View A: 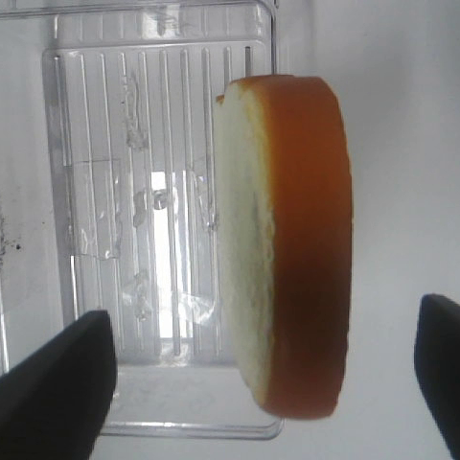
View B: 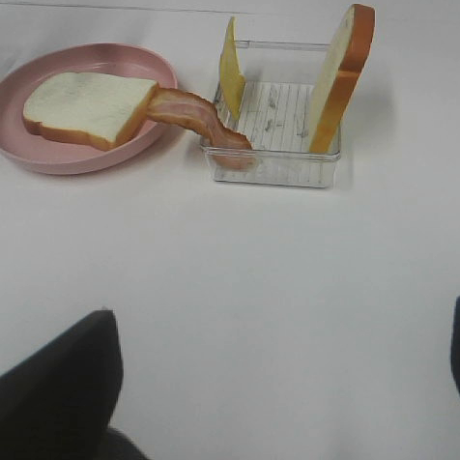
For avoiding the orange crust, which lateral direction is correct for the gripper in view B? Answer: left
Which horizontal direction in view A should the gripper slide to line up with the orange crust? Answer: right
